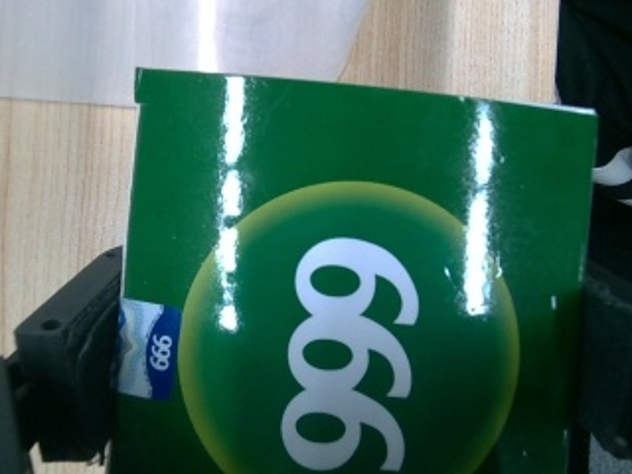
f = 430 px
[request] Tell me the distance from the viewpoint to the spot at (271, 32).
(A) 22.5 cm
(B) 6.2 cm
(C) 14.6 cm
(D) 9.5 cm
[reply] C
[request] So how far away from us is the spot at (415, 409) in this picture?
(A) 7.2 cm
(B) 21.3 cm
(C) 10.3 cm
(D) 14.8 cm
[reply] A
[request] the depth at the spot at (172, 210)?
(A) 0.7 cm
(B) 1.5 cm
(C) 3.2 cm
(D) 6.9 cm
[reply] D
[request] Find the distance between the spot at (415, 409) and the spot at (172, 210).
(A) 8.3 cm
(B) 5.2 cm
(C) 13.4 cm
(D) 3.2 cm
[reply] B
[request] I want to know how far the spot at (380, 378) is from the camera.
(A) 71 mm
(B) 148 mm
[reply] A
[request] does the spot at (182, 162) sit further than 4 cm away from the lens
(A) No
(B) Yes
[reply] B
